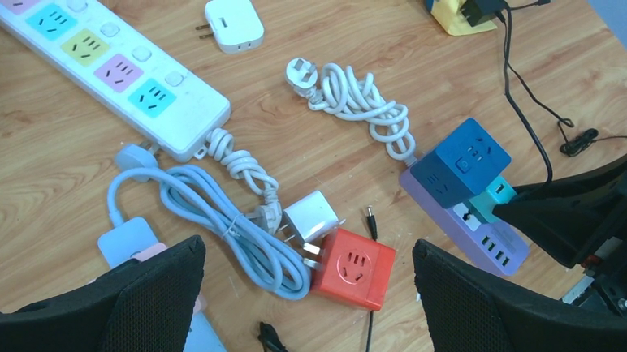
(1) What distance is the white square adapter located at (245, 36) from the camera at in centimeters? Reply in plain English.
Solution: Maybe 40.3 cm.
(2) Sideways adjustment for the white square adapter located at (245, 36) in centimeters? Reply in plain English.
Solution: 7.8 cm to the left.
